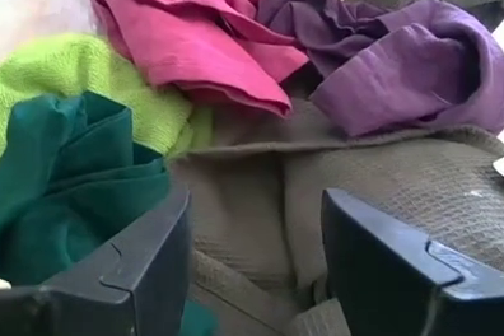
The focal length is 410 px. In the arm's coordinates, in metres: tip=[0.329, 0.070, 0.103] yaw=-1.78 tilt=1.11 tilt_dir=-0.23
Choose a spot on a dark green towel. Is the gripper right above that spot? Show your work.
Dark green towel: pixel (75, 182)
Where the gripper would land: (236, 331)
Offset right in the picture: about -0.074 m
Offset up in the picture: about 0.051 m
Picture right, in the arm's axes = (cos(yaw), sin(yaw)) = (cos(-1.78), sin(-1.78)) = (-0.208, -0.978)
Picture up, in the arm's axes = (-sin(yaw), cos(yaw)) = (0.978, -0.208)
Move = offset right * picture right + offset up * picture up = -0.074 * (-0.208, -0.978) + 0.051 * (0.978, -0.208) = (0.065, 0.062) m
Goal = tip + move = (0.329, 0.070) + (0.065, 0.062) = (0.394, 0.132) m
Distance to move = sqrt(0.065^2 + 0.062^2) = 0.090 m
Lined up (within 0.02 m)? 0.090 >= 0.02, so no
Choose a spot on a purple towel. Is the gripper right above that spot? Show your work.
Purple towel: pixel (411, 63)
Where the gripper would land: (236, 331)
Offset right in the picture: about 0.094 m
Offset up in the picture: about 0.118 m
Picture right, in the arm's axes = (cos(yaw), sin(yaw)) = (cos(-1.78), sin(-1.78)) = (-0.208, -0.978)
Picture up, in the arm's axes = (-sin(yaw), cos(yaw)) = (0.978, -0.208)
Move = offset right * picture right + offset up * picture up = 0.094 * (-0.208, -0.978) + 0.118 * (0.978, -0.208) = (0.096, -0.116) m
Goal = tip + move = (0.329, 0.070) + (0.096, -0.116) = (0.425, -0.046) m
Distance to move = sqrt(0.096^2 + (-0.116)^2) = 0.151 m
Lined up (within 0.02 m)? 0.151 >= 0.02, so no
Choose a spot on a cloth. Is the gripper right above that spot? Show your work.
Cloth: pixel (173, 1)
Where the gripper would land: (236, 331)
Offset right in the picture: about -0.039 m
Offset up in the picture: about 0.180 m
Picture right, in the arm's axes = (cos(yaw), sin(yaw)) = (cos(-1.78), sin(-1.78)) = (-0.208, -0.978)
Picture up, in the arm's axes = (-sin(yaw), cos(yaw)) = (0.978, -0.208)
Move = offset right * picture right + offset up * picture up = -0.039 * (-0.208, -0.978) + 0.180 * (0.978, -0.208) = (0.184, 0.001) m
Goal = tip + move = (0.329, 0.070) + (0.184, 0.001) = (0.513, 0.071) m
Distance to move = sqrt(0.184^2 + 0.001^2) = 0.184 m
Lined up (within 0.02 m)? 0.184 >= 0.02, so no
